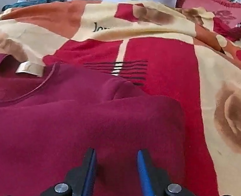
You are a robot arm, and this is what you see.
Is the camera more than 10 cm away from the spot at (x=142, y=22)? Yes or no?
Yes

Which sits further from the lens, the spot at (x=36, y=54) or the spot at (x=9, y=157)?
The spot at (x=36, y=54)

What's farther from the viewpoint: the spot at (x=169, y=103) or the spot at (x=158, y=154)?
The spot at (x=169, y=103)

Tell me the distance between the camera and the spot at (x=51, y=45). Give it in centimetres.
~33.5 cm

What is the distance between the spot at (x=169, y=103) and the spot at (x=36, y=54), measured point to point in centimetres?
~24.4 cm

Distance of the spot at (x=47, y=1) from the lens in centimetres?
~68.0 cm

